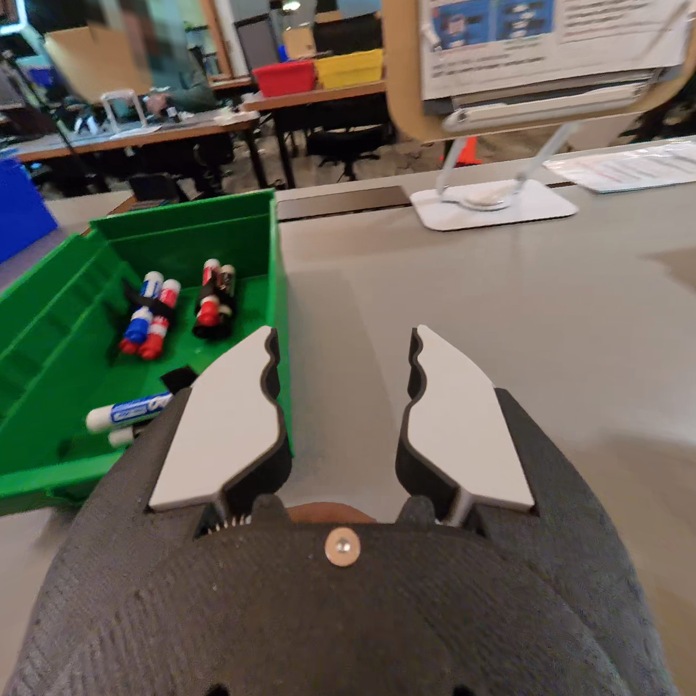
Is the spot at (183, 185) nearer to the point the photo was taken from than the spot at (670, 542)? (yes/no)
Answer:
No.
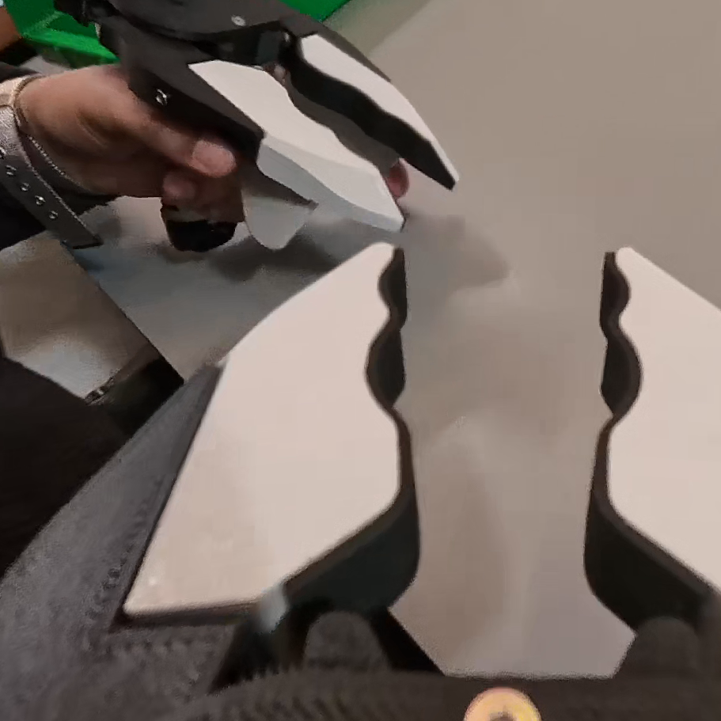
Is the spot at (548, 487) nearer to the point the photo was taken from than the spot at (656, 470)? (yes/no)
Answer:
No.
